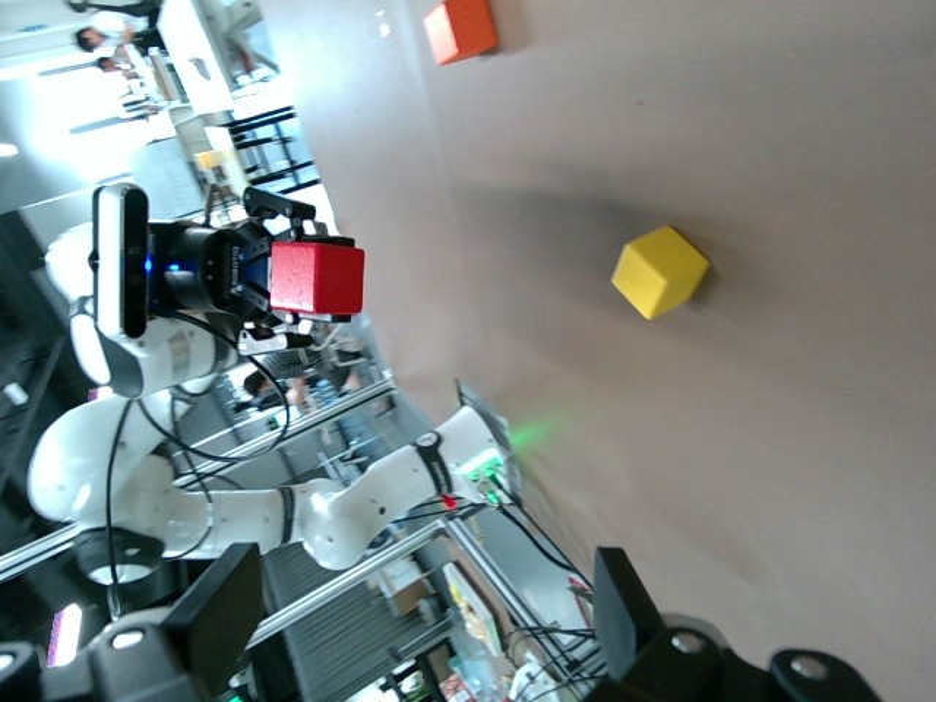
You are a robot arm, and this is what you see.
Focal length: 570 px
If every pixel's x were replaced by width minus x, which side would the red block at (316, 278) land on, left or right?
right
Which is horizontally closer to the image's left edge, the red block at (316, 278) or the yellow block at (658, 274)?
the red block
